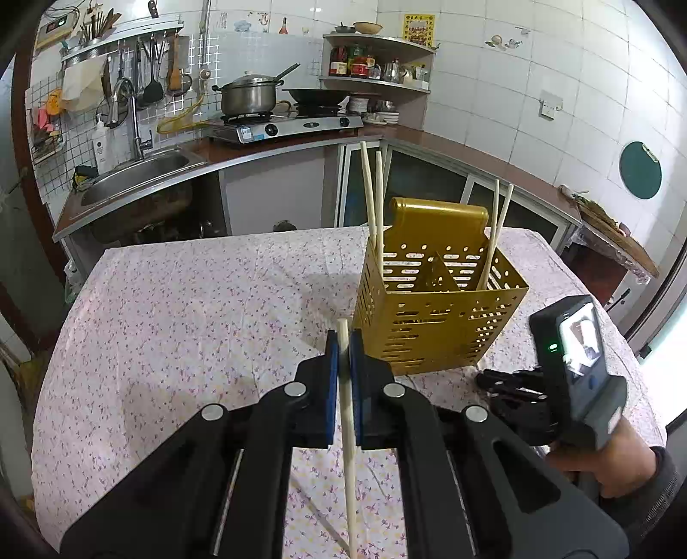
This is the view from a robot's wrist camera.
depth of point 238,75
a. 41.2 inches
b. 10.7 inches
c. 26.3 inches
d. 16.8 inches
a
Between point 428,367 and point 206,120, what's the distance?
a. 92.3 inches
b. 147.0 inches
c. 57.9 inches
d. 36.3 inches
c
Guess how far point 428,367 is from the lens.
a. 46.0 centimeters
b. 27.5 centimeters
b
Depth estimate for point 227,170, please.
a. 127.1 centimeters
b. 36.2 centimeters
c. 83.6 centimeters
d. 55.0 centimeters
c
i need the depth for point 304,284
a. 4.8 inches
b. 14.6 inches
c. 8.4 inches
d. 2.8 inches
b
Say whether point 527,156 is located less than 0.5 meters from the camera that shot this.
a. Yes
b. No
b
